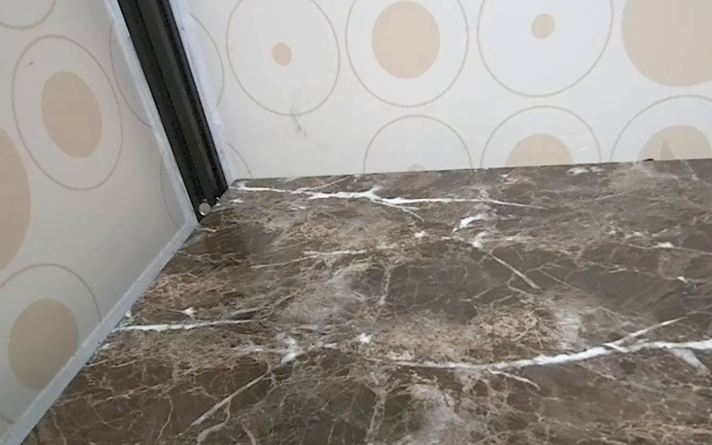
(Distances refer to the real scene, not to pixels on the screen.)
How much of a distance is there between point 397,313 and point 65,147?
27.6 cm

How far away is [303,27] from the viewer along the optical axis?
473 millimetres

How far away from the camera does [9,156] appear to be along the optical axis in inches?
14.29

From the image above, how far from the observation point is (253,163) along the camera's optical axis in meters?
0.543

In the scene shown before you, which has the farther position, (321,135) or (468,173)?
(321,135)

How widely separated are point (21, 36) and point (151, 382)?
0.241m

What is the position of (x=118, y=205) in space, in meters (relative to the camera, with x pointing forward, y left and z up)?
(0.454, 0.196, 0.011)

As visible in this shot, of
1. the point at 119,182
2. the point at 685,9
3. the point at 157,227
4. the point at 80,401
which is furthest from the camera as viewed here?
the point at 157,227

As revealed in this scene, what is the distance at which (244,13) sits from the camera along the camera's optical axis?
18.83 inches

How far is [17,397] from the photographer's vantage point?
35.3 cm

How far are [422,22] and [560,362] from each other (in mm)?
293

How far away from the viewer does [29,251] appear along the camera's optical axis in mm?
371

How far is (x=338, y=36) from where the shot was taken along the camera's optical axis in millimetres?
469

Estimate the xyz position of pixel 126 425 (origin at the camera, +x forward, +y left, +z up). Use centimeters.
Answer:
(27.9, 11.9, -10.0)

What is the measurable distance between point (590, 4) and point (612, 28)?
0.082 feet

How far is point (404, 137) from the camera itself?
0.496 m

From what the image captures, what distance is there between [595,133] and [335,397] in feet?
1.070

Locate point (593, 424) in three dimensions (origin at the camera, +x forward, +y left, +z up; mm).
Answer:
(228, -108, -86)

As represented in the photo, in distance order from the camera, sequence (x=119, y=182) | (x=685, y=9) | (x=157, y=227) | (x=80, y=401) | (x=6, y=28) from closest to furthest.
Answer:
(x=80, y=401)
(x=6, y=28)
(x=685, y=9)
(x=119, y=182)
(x=157, y=227)

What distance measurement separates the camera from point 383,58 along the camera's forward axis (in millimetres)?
469

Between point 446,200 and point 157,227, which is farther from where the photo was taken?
point 157,227

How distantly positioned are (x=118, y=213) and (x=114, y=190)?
1.8 cm

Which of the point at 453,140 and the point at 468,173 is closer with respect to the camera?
the point at 468,173
